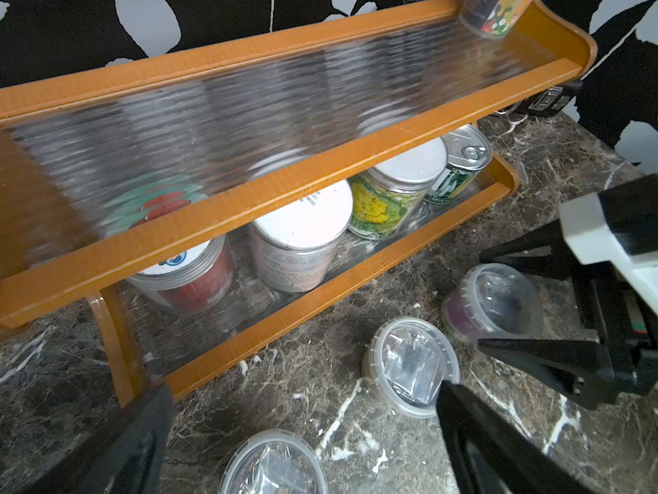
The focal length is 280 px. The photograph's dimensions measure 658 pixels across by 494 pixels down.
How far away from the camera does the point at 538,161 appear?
465 millimetres

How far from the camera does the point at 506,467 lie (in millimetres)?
71

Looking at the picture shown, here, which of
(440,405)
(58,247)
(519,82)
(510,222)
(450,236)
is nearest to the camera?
(440,405)

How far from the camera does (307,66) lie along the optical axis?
0.223m

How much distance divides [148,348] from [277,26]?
1.673 ft

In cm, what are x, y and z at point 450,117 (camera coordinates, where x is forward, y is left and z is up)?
(21.3, -9.0, 9.1)

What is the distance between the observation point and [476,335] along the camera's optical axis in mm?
273

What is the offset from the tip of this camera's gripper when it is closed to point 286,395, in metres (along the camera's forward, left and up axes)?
(0.158, 0.031, -0.079)

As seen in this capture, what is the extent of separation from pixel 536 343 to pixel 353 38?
0.275 meters

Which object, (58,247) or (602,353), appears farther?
(602,353)

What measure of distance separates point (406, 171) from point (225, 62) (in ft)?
0.540

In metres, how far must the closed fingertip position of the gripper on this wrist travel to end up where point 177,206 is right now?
0.113

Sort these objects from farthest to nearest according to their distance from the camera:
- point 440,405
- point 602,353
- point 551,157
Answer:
1. point 551,157
2. point 602,353
3. point 440,405

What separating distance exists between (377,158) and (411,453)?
0.239 m

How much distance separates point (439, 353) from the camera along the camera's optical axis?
23.6 cm

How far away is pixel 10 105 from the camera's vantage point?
14.8 centimetres

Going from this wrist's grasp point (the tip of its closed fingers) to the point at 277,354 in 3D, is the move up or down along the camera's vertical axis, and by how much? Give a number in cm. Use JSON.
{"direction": "down", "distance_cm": 4.9}

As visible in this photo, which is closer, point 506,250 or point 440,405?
point 440,405

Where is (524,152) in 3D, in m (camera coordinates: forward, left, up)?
(0.471, -0.312, 0.144)

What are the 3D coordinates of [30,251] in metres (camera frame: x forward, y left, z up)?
(0.119, 0.141, -0.002)

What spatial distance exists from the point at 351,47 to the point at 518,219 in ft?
1.030

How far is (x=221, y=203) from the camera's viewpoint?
14.6 centimetres

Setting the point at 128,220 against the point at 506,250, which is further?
the point at 506,250

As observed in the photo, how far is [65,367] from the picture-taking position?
0.226m

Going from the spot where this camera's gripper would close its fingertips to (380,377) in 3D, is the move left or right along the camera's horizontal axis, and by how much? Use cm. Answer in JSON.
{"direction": "right", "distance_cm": 4.6}

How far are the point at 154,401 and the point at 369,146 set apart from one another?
169 millimetres

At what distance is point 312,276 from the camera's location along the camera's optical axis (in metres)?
0.250
